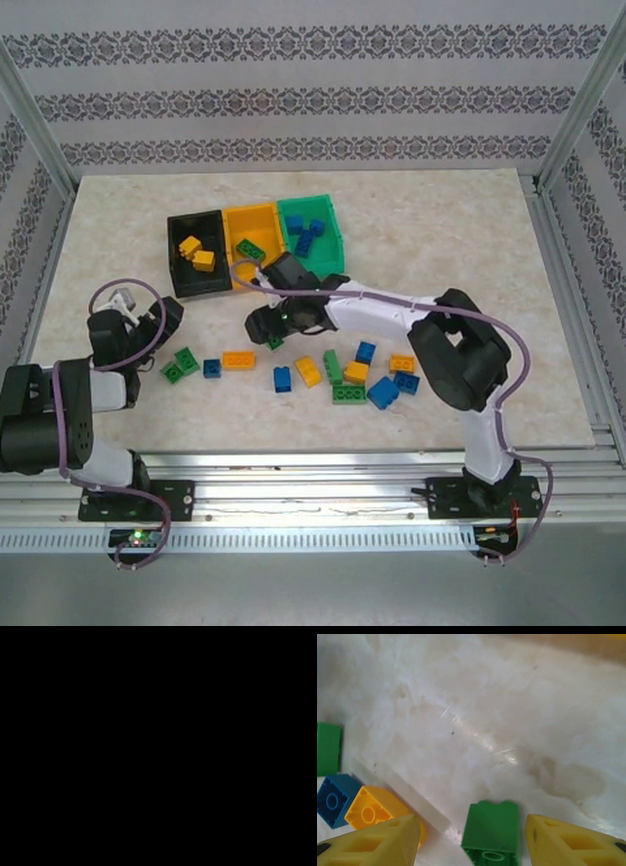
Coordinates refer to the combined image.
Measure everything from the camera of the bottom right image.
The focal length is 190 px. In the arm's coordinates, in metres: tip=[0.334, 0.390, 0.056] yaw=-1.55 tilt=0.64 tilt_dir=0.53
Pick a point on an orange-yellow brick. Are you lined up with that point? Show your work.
Orange-yellow brick: at (372, 810)
Going straight down, the gripper lands at: (485, 814)
Offset right in the image ≈ -0.086 m
Offset up in the image ≈ -0.003 m
Image right, in the arm's axes = (cos(yaw), sin(yaw)) = (cos(-1.55), sin(-1.55)) = (0.021, -1.000)
Image up, in the arm's axes = (-sin(yaw), cos(yaw)) = (1.000, 0.021)
Move = offset right * image right + offset up * image up = -0.086 * (0.021, -1.000) + (-0.003) * (1.000, 0.021) = (-0.005, 0.086) m
Goal = tip + move = (0.334, 0.390) + (-0.005, 0.086) = (0.329, 0.476) m
Length of the move = sqrt((-0.005)^2 + 0.086^2) = 0.086 m
Lined up (within 0.02 m)? 0.086 >= 0.02, so no
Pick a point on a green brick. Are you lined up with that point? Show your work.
Green brick: at (491, 832)
Going straight down, the gripper lands at: (485, 814)
Offset right in the image ≈ 0.006 m
Offset up in the image ≈ -0.008 m
Image right, in the arm's axes = (cos(yaw), sin(yaw)) = (cos(-1.55), sin(-1.55)) = (0.021, -1.000)
Image up, in the arm's axes = (-sin(yaw), cos(yaw)) = (1.000, 0.021)
Move = offset right * image right + offset up * image up = 0.006 * (0.021, -1.000) + (-0.008) * (1.000, 0.021) = (-0.008, -0.006) m
Goal = tip + move = (0.334, 0.390) + (-0.008, -0.006) = (0.326, 0.384) m
Length of the move = sqrt((-0.008)^2 + (-0.006)^2) = 0.010 m
Lined up (within 0.02 m)? 0.010 < 0.02, so yes
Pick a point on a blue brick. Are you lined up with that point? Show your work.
Blue brick: at (334, 799)
Going straight down, the gripper lands at: (485, 814)
Offset right in the image ≈ -0.130 m
Offset up in the image ≈ 0.003 m
Image right, in the arm's axes = (cos(yaw), sin(yaw)) = (cos(-1.55), sin(-1.55)) = (0.021, -1.000)
Image up, in the arm's axes = (-sin(yaw), cos(yaw)) = (1.000, 0.021)
Move = offset right * image right + offset up * image up = -0.130 * (0.021, -1.000) + 0.003 * (1.000, 0.021) = (0.000, 0.130) m
Goal = tip + move = (0.334, 0.390) + (0.000, 0.130) = (0.334, 0.520) m
Length of the move = sqrt(0.000^2 + 0.130^2) = 0.130 m
Lined up (within 0.02 m)? 0.130 >= 0.02, so no
